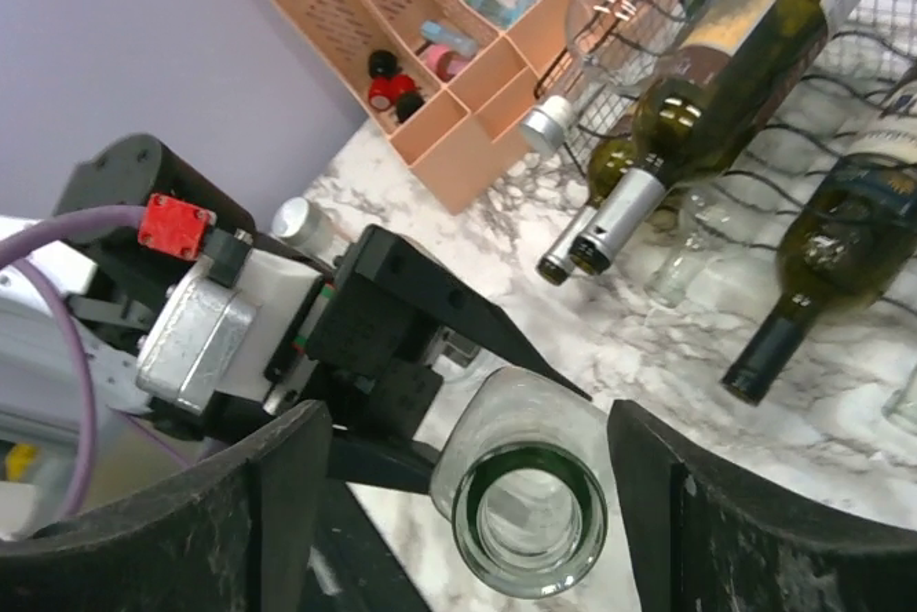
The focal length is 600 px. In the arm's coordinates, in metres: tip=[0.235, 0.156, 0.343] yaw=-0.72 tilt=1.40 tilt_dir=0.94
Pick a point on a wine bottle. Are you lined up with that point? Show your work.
Wine bottle: pixel (609, 161)
Going straight down, the gripper lands at: (529, 448)
Offset right in the image ≈ -0.016 m, ignoring height (the point only appears right of the landing spot because of the viewpoint)
Offset up in the image ≈ 0.314 m
Image right, in the arm's axes = (cos(yaw), sin(yaw)) = (cos(-0.72), sin(-0.72)) = (0.752, -0.659)
Image up, in the arm's axes = (-sin(yaw), cos(yaw)) = (0.659, 0.752)
Move = offset right × image right + offset up × image up = -0.016 × (0.752, -0.659) + 0.314 × (0.659, 0.752) = (0.195, 0.247) m
Target = tip + move = (0.235, 0.156) + (0.195, 0.247) = (0.430, 0.403) m
Length of the move = √(0.195² + 0.247²) = 0.315 m
Lined up (within 0.02 m)? 0.315 ≥ 0.02, so no
